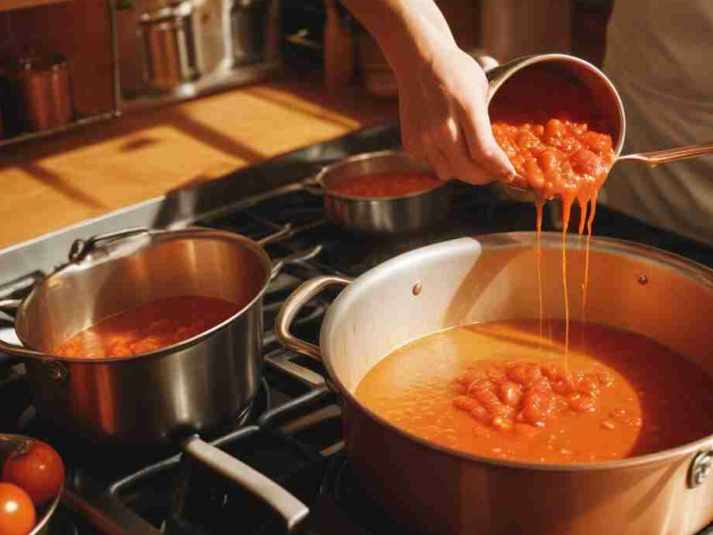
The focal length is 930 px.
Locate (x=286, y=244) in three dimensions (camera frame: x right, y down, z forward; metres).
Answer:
(-0.13, -0.04, 1.67)

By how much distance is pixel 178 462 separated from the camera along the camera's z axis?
1096mm

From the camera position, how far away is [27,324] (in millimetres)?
1211

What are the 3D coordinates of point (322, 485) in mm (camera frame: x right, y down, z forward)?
(-37, 237, 1015)

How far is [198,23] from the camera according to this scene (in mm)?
2381

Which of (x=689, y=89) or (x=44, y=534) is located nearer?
(x=44, y=534)

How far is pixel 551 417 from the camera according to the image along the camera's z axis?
110cm

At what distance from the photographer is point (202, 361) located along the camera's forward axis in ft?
3.59

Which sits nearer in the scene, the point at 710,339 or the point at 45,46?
the point at 710,339

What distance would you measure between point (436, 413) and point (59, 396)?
0.44 m

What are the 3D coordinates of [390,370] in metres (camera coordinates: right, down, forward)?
(0.05, 0.14, 1.25)

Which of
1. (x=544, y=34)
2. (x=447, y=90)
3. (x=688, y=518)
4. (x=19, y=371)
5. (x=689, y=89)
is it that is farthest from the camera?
(x=544, y=34)

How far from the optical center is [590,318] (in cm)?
133

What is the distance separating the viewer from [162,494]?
1069 mm

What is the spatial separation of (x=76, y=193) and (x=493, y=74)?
103 cm

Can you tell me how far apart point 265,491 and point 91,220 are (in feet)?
3.18

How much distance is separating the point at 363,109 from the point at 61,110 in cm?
69

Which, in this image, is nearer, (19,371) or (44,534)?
(44,534)

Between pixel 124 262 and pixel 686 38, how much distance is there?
1028 mm

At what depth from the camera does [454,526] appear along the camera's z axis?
0.87m

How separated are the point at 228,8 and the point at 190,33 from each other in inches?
5.3

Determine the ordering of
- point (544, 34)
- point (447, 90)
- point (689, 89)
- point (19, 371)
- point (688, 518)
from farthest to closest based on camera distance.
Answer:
point (544, 34) > point (689, 89) > point (19, 371) > point (447, 90) > point (688, 518)

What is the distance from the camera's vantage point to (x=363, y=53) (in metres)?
2.33
